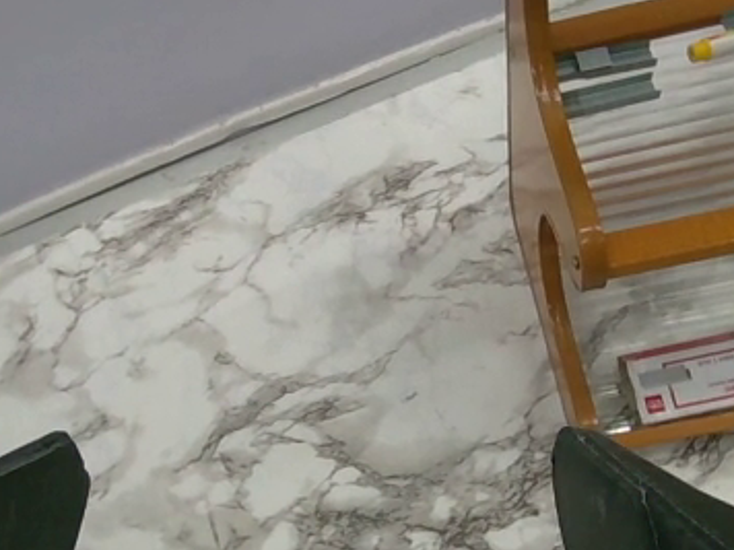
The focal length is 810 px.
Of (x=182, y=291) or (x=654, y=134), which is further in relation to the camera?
(x=182, y=291)

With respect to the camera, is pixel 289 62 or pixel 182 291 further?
pixel 289 62

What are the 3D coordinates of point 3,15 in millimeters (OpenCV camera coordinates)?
(-229, -163, 518)

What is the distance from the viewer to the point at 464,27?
0.64 meters

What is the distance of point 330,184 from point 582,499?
0.47 m

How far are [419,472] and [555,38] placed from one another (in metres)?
0.25

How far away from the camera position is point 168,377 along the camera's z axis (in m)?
0.53

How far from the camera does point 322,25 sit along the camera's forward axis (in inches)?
23.92

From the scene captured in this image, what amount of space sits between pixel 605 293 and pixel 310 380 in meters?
0.19

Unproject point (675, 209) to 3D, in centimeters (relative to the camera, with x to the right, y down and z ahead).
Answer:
(13.7, -2.9, 36.4)

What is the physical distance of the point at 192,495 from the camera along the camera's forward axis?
1.604 feet

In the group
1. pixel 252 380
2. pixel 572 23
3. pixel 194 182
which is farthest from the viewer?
pixel 194 182

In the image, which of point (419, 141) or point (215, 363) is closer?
point (215, 363)

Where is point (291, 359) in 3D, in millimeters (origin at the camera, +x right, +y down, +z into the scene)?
(-49, 56, 524)

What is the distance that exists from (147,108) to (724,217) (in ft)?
1.39

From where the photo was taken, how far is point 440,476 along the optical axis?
0.47 meters

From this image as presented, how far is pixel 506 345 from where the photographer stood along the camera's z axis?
50.3 centimetres

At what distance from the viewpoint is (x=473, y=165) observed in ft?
1.89

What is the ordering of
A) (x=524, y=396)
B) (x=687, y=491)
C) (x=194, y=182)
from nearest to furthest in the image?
(x=687, y=491), (x=524, y=396), (x=194, y=182)

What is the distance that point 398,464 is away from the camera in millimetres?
477

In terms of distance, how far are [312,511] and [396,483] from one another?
0.175ft

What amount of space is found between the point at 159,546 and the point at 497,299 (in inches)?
10.26

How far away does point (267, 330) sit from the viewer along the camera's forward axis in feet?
1.76
